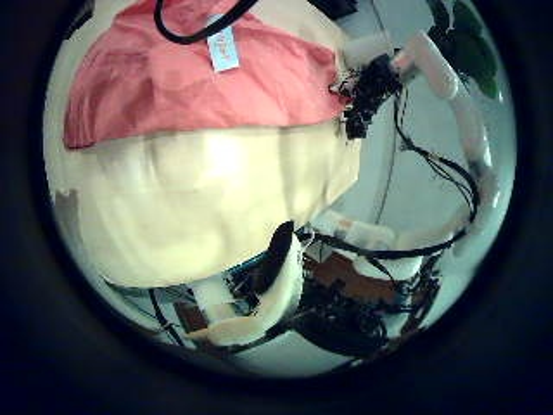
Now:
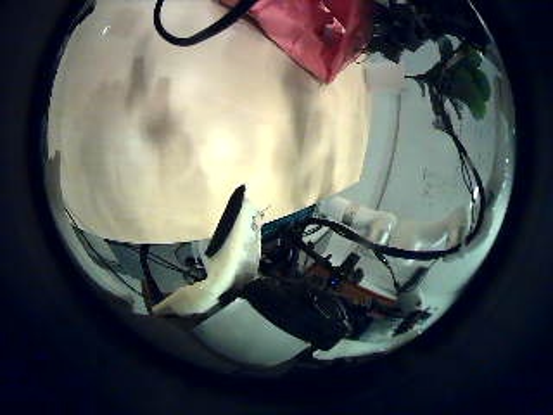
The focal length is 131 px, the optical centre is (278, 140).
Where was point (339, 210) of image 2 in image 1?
[331, 224]
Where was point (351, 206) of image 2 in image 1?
[344, 221]
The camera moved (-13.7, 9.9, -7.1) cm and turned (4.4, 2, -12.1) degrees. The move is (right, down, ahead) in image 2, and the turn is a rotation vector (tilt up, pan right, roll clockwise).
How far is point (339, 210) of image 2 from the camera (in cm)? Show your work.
Same point in image 1: (331, 224)
Lens distortion: too large to triangulate
Depth ≈ 43.7 cm
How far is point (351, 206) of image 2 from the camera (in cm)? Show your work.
Same point in image 1: (344, 221)
Lens distortion: too large to triangulate
Depth ≈ 42.6 cm
